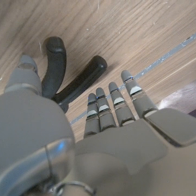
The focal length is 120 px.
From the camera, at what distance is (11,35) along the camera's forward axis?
11.8 centimetres

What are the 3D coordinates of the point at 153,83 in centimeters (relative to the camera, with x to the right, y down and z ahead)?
(14.9, -3.4, 32.6)

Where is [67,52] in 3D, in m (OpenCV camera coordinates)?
(-0.039, -0.053, 0.155)

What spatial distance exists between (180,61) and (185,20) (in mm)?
117

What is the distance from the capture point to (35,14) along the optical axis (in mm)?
113

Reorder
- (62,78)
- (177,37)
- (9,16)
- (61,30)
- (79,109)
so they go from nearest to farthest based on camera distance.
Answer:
(9,16) → (61,30) → (62,78) → (177,37) → (79,109)

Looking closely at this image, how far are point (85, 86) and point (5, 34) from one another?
107mm

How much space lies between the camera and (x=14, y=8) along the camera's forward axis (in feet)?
0.341

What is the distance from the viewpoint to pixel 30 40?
0.128 m

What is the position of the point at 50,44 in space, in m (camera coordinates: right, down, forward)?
(-0.049, -0.050, 0.126)

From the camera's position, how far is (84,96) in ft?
0.814

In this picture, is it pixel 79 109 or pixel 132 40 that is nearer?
pixel 132 40

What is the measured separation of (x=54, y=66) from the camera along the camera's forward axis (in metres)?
0.139

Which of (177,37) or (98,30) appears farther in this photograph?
(177,37)

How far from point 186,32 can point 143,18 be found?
108 millimetres

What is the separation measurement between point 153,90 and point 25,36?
33.7 cm

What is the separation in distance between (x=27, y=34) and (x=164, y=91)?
1.356 feet

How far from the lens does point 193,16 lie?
0.189 m

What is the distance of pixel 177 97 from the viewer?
1.527 ft

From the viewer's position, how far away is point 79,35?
0.471 ft

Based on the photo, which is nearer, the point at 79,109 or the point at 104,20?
the point at 104,20

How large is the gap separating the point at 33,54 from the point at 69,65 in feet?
0.152

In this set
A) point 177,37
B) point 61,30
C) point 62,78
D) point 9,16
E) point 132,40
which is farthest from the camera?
point 177,37
